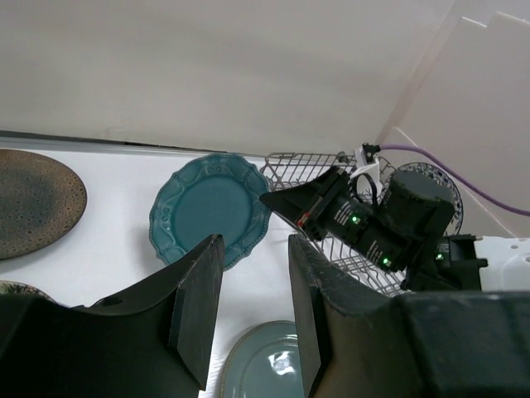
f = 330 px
Which way in the frame, right or left, does the teal scalloped plate near (210, 196) need to be nudged to align with the gripper?
A. right B. left
A. right
Is the grey-blue plate near (262, 366) located at a straight-line distance of at most 20 cm from the gripper's fingertips?
A. No B. Yes
A. No
Up or down in the image: which way must the teal scalloped plate near (210, 196) move to reach the grey-blue plate near (262, 366)?
A. up B. down
B. down
